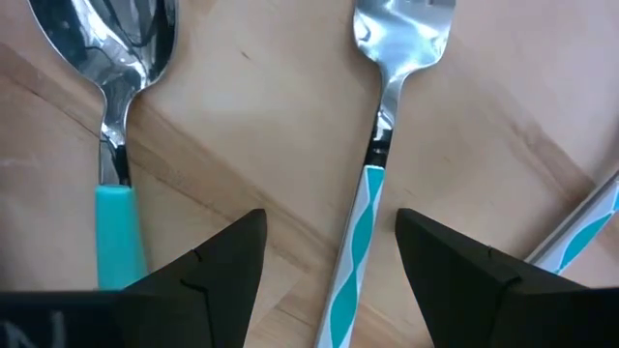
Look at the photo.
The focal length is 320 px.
the teal-handled spoon at pixel x=117, y=116 left-right relation to gripper = Left.
the teal-handled spoon at pixel x=117, y=116 observed depth = 9 cm.
the striped handle at pixel x=372, y=194 lateral position vs fingertips = Right by 1 cm.
TCP vertical move in camera frame for the striped handle at pixel x=372, y=194 = Up.
the teal-handled spoon at pixel x=117, y=116 vertical alignment error from the gripper's centerline, hand camera = Up by 4 cm.
